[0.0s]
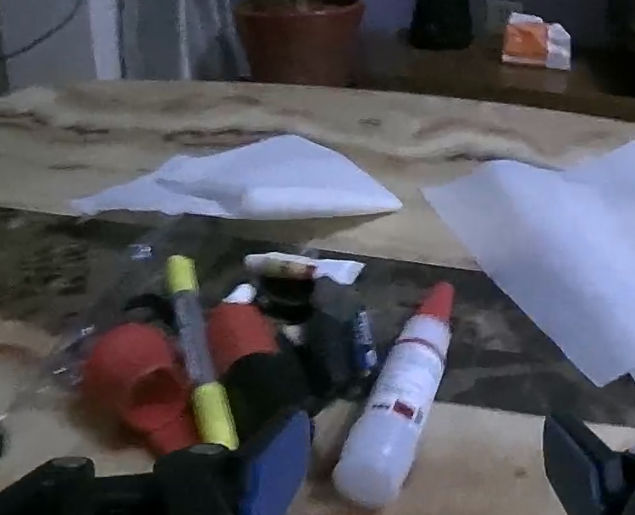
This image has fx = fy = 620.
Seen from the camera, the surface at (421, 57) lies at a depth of 116.4 centimeters.
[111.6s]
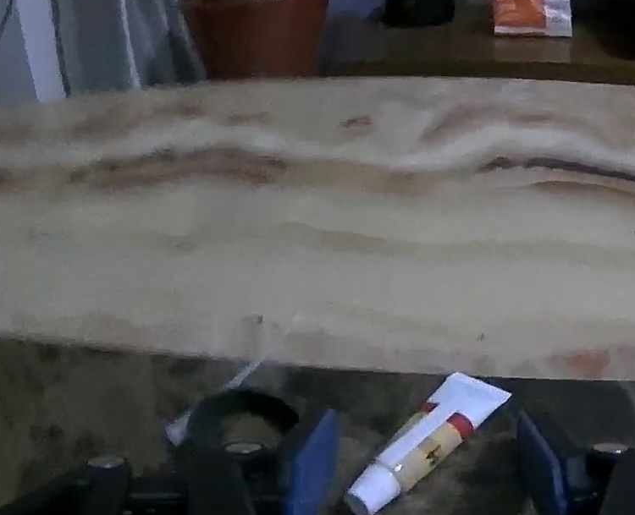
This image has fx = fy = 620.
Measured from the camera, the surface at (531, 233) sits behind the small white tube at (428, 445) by 9.2 centimeters.
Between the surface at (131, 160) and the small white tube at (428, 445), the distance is 27.3 centimeters.
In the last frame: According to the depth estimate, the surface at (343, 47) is 100.0 centimeters from the camera.
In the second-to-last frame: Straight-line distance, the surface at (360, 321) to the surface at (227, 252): 11.6 centimeters.
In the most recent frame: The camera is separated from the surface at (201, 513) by 7.7 centimeters.
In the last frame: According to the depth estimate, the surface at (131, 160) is 36.6 centimeters from the camera.
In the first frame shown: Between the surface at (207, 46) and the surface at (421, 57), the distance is 44.1 centimeters.
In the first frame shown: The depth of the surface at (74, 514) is 7.9 centimeters.
